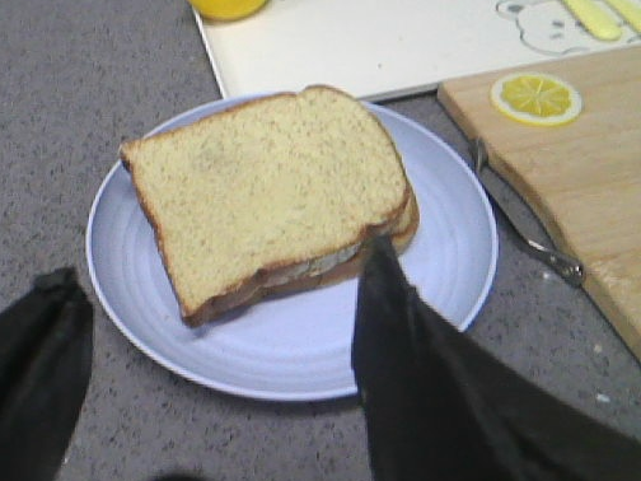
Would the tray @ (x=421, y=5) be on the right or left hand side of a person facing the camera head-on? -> left
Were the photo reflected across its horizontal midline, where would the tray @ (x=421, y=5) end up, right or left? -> right
